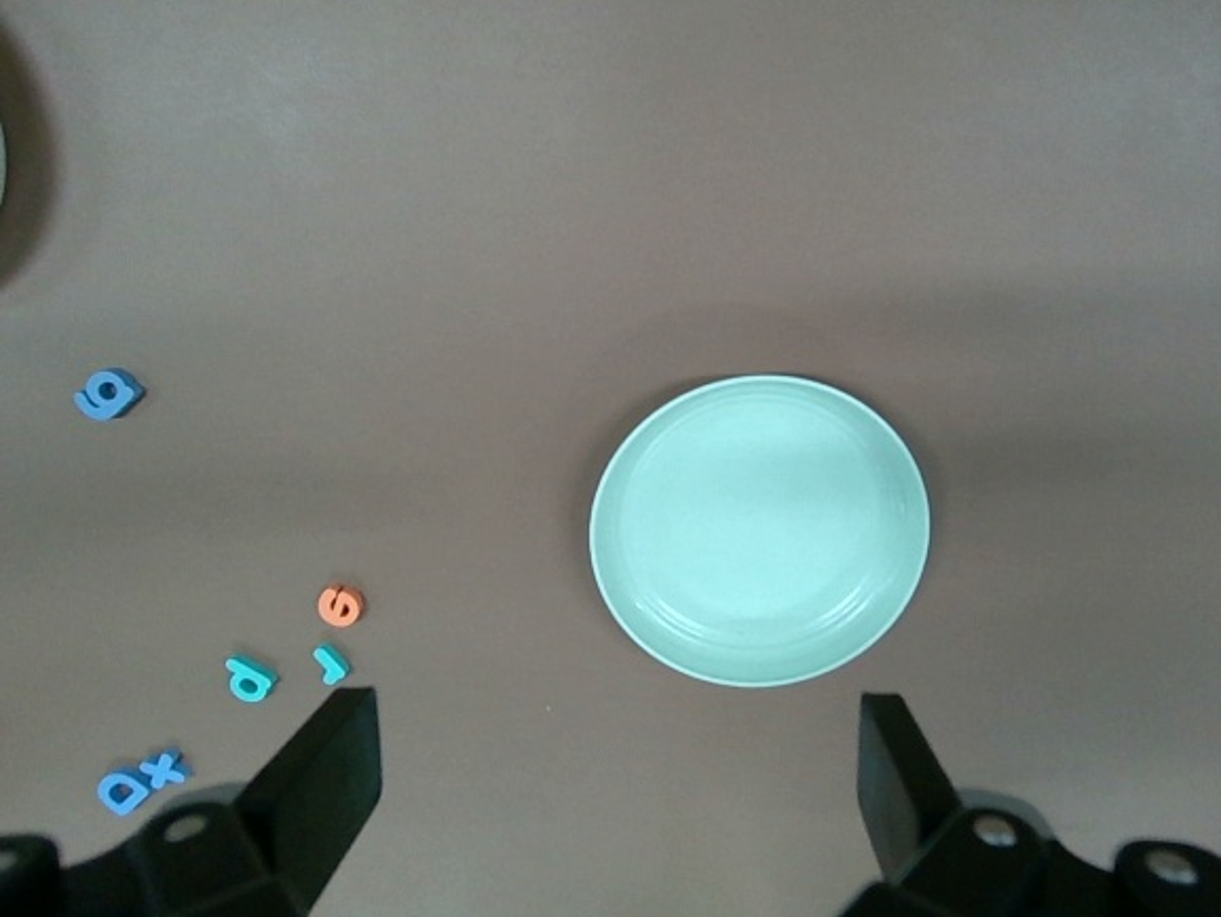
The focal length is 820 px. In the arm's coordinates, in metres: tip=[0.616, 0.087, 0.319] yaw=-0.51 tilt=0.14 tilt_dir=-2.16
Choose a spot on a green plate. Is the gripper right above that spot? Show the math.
Green plate: pixel (757, 531)
Spot straight below the gripper: (662, 375)
Error right in the picture ~ 0.056 m
Error up in the picture ~ -0.098 m
Picture right, in the arm's axes = (cos(yaw), sin(yaw)) = (cos(-0.51), sin(-0.51)) = (0.873, -0.488)
Picture up, in the arm's axes = (-sin(yaw), cos(yaw)) = (0.488, 0.873)
Move = error right * picture right + error up * picture up = 0.056 * (0.873, -0.488) + (-0.098) * (0.488, 0.873) = (0.001, -0.113) m
Target = tip + move = (0.616, 0.087) + (0.001, -0.113) = (0.617, -0.026) m
Distance to move = sqrt(0.001**2 + (-0.113)**2) = 0.113 m
Lined up (within 0.02 m)? 0.113 >= 0.02, so no
